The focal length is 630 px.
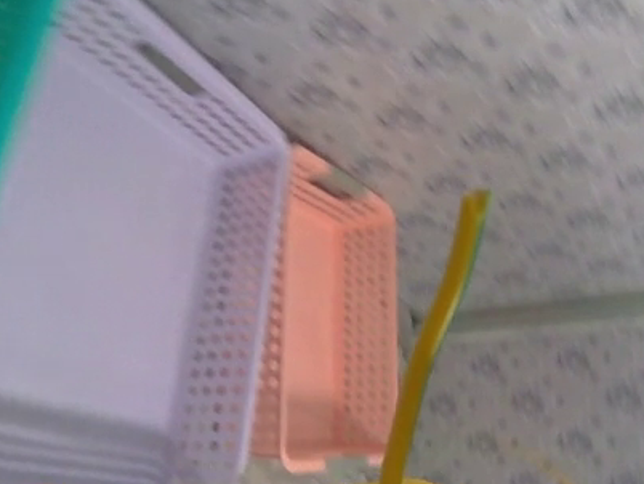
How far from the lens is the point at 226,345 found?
0.525 m

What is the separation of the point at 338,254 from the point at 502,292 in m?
0.276

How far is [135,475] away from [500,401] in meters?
0.566

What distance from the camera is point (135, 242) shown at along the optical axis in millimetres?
525

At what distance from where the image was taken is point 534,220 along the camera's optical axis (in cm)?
72.9

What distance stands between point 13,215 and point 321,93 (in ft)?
0.962

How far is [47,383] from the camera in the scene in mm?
441

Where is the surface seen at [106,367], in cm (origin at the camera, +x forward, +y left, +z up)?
(48.2, 16.1, -9.5)

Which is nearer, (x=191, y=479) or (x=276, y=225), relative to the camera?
(x=191, y=479)

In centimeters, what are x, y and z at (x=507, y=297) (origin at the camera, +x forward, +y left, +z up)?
(90.9, -27.4, -8.2)

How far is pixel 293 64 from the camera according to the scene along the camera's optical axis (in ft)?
1.912

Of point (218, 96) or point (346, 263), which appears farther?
point (346, 263)

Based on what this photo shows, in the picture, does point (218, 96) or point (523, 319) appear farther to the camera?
point (523, 319)

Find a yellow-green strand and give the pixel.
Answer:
(428,359)

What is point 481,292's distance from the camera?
0.906 meters

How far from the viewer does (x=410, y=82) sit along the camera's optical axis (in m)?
0.577

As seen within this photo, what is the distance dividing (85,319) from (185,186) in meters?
0.160

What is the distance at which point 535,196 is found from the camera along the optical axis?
688 millimetres
